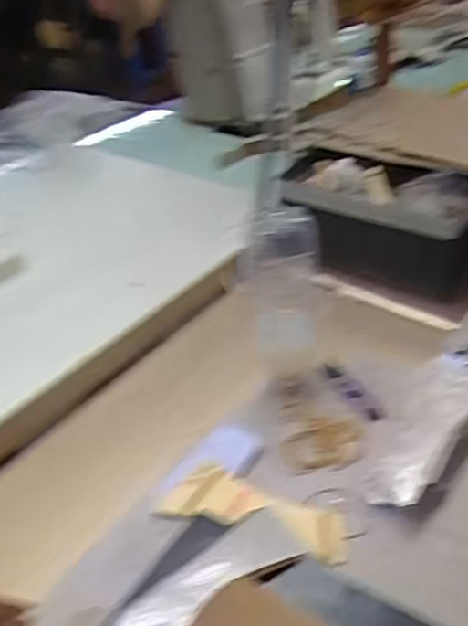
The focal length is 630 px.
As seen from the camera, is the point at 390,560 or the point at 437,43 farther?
the point at 437,43

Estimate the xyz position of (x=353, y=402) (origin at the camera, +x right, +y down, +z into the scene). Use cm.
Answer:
(12.1, 9.1, 62.8)

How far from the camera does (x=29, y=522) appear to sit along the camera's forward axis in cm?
57.1

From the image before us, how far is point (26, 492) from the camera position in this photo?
58.7cm

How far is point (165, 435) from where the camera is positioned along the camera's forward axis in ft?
2.082

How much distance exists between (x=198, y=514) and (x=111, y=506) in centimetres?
10.4

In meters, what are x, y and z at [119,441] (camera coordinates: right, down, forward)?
(-0.113, 0.127, 0.624)

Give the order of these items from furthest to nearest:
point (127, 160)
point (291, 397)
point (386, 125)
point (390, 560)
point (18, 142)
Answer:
1. point (18, 142)
2. point (127, 160)
3. point (386, 125)
4. point (291, 397)
5. point (390, 560)

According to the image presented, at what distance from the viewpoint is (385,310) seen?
30.03 inches

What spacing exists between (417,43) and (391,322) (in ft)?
3.100

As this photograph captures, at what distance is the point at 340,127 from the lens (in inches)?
35.63

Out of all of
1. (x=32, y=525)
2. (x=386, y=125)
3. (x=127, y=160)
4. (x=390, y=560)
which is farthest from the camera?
(x=127, y=160)

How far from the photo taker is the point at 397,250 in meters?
0.768

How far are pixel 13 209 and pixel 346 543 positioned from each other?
2.341 ft

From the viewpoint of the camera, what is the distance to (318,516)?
52.3 centimetres

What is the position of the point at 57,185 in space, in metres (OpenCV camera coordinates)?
(-0.280, -0.204, 1.014)

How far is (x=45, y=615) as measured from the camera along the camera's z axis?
1.582 ft

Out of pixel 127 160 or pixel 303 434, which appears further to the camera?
pixel 127 160

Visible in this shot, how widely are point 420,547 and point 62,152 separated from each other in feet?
2.992

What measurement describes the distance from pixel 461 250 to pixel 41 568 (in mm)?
592

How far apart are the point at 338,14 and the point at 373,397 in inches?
51.49

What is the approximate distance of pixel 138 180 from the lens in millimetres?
1013

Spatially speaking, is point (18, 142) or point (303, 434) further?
point (18, 142)
